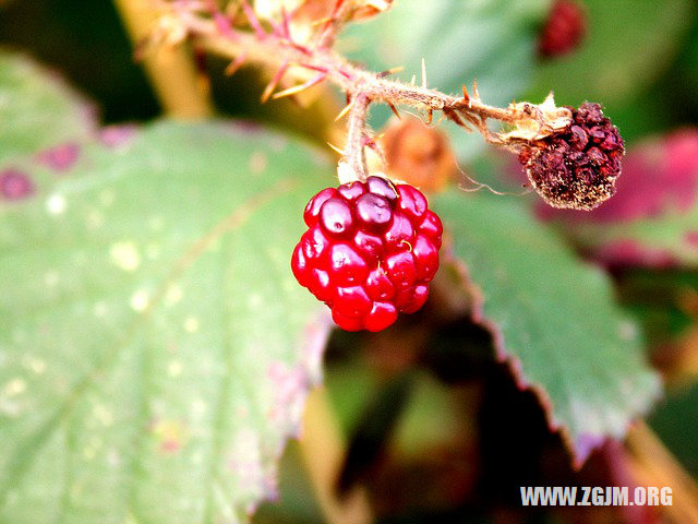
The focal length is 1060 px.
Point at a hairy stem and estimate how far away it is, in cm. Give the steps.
Position in the image: (337, 70)
Edges: (180, 21), (520, 116)
Size in the image = √((520 − 180)² + (116 − 21)²) = 353 px
Real size ≈ 3.7 cm
Depth = focal length × real size / size in the image = 1060 × 3.7 / 353 = 11.1 cm
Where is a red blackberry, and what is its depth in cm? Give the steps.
Position in the image: (369, 251)
Edges: (344, 328), (390, 182)
Size in the image = √((390 − 344)² + (328 − 182)²) = 153 px
Real size ≈ 1.5 cm
Depth = focal length × real size / size in the image = 1060 × 1.5 / 153 = 10.4 cm
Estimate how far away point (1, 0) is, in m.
0.19
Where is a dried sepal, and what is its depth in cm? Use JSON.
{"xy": [536, 120], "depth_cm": 10.0}
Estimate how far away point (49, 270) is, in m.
0.14
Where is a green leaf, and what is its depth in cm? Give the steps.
Position in the image: (552, 320)
Edges: (454, 191), (624, 431)
Size in the image = √((624 − 454)² + (431 − 191)²) = 294 px
Real size ≈ 4.0 cm
Depth = focal length × real size / size in the image = 1060 × 4.0 / 294 = 14.4 cm
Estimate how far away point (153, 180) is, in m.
0.15
